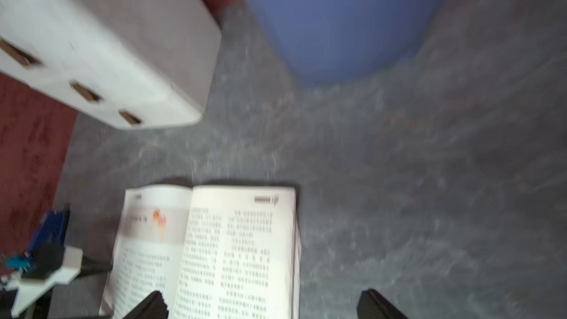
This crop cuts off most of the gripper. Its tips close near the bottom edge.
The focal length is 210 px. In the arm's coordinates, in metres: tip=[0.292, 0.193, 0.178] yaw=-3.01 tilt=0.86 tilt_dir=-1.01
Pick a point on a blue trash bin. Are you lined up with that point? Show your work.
Blue trash bin: pixel (336, 37)
Going straight down, the gripper lands at: (327, 273)
Offset right in the picture ≈ 0.042 m
Offset up in the picture ≈ 0.201 m
Picture right, in the arm's axes = (cos(yaw), sin(yaw)) = (cos(-3.01), sin(-3.01)) = (-0.991, -0.131)
Picture up, in the arm's axes = (-sin(yaw), cos(yaw)) = (0.131, -0.991)
Move = offset right · picture right + offset up · picture up = 0.042 · (-0.991, -0.131) + 0.201 · (0.131, -0.991) = (-0.015, -0.205) m
Target = tip + move = (0.292, 0.193) + (-0.015, -0.205) = (0.277, -0.012) m
Distance to move = √((-0.015)² + (-0.205)²) = 0.206 m
Lined up (within 0.02 m)? 0.206 ≥ 0.02, so no
